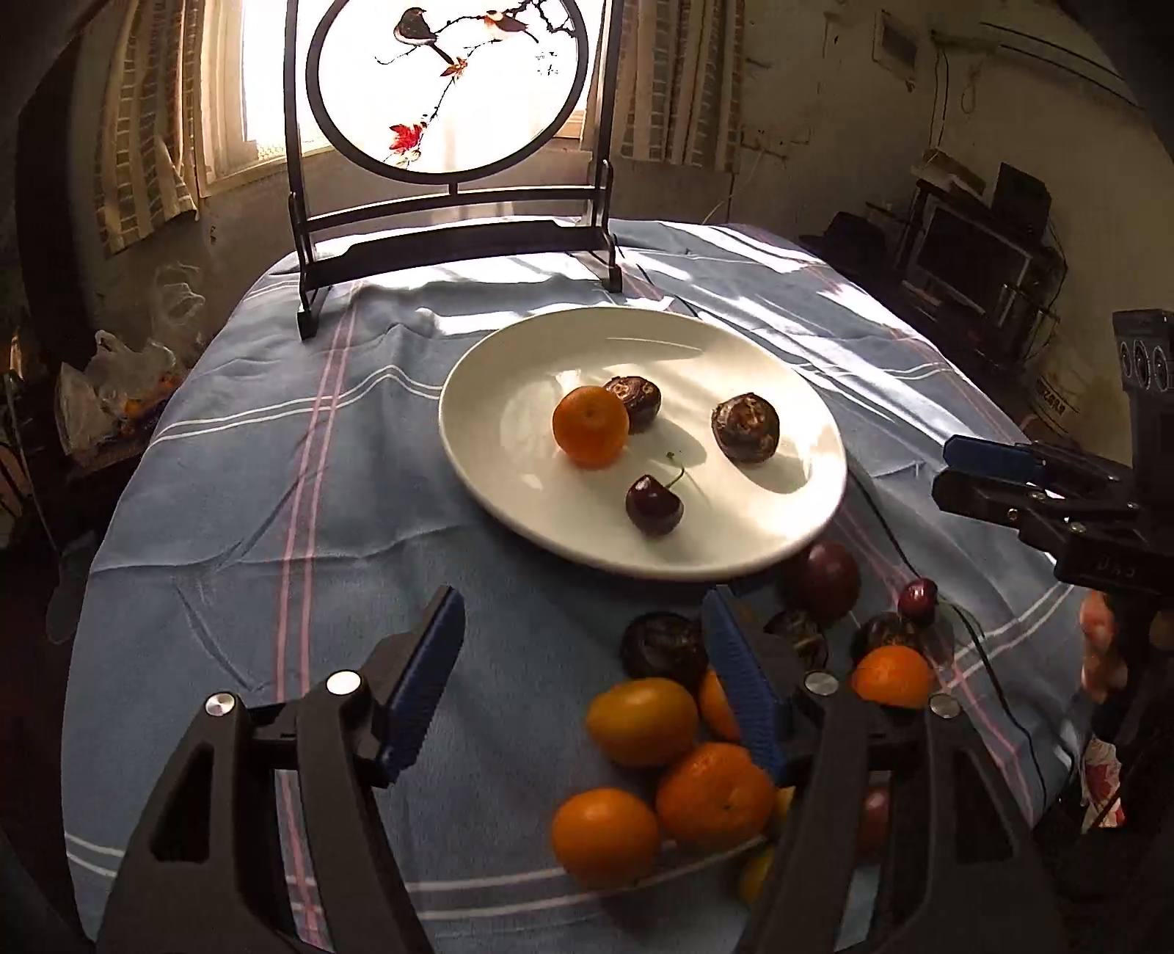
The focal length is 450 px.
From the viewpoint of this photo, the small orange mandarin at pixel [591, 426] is 25 centimeters away.
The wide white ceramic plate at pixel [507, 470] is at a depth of 25 centimeters.
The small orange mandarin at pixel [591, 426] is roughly 5 centimeters across.
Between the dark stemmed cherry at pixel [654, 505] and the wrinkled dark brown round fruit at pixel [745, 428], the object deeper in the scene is the wrinkled dark brown round fruit.
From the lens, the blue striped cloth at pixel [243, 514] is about 22 centimeters away.
